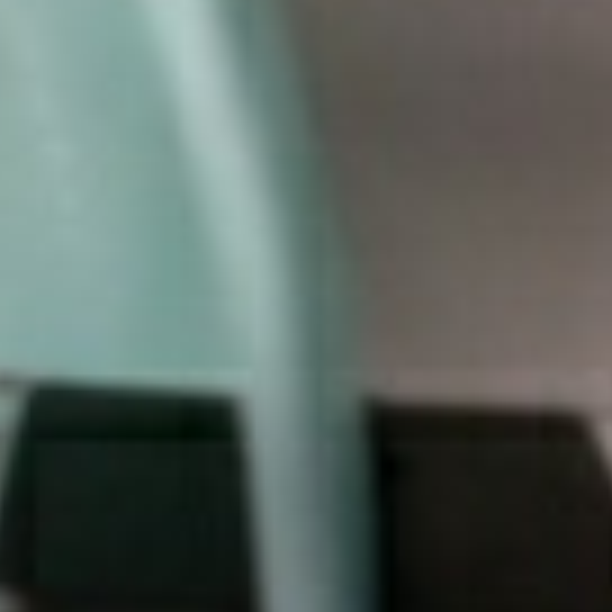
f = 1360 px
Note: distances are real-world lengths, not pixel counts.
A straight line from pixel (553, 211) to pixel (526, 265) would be 0.7 cm long.
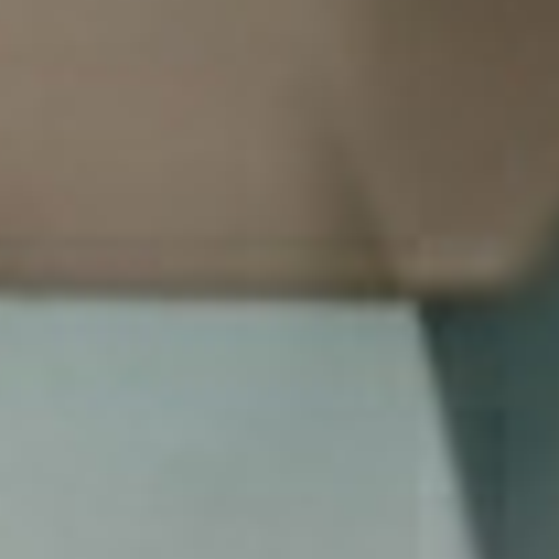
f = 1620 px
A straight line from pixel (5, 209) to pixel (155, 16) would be 1.0 cm long.
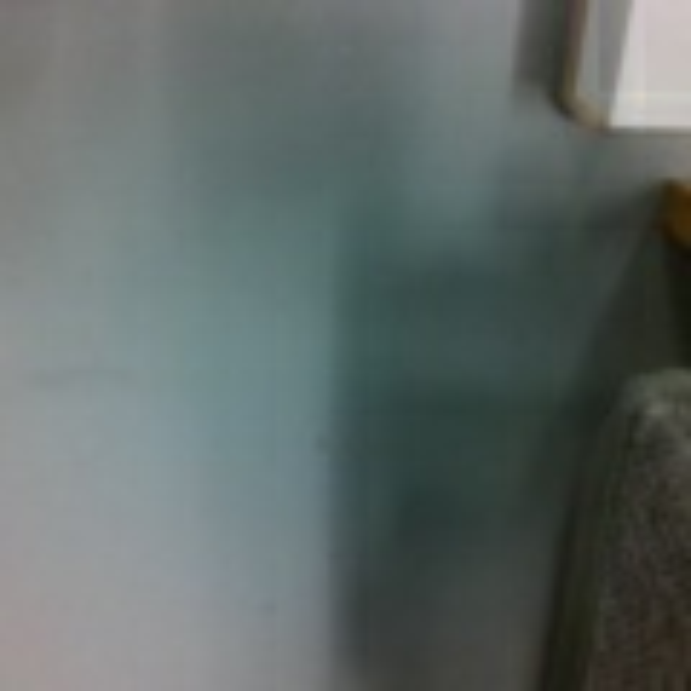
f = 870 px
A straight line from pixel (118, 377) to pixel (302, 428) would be 5.7 cm long.
